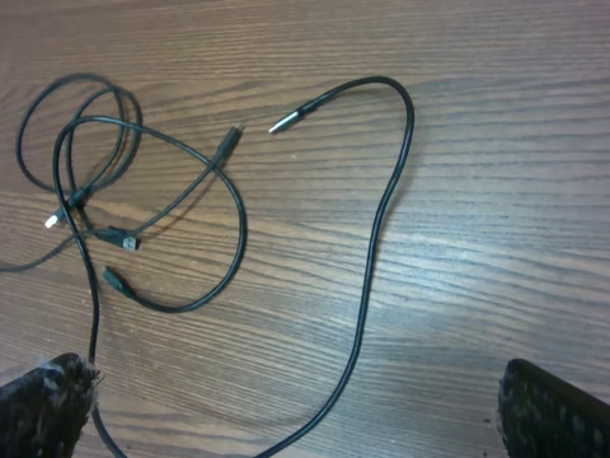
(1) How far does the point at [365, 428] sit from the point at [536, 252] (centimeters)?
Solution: approximately 16 centimeters
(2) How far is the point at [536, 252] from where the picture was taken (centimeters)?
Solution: approximately 27 centimeters
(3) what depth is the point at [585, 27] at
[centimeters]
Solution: approximately 28 centimeters
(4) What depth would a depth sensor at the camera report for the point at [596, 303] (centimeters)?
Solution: approximately 25 centimeters
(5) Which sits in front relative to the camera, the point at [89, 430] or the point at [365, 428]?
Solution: the point at [365, 428]
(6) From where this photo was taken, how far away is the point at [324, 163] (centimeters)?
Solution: approximately 33 centimeters
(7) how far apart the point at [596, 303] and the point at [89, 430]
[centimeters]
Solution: approximately 40 centimeters
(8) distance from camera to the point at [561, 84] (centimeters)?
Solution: approximately 28 centimeters
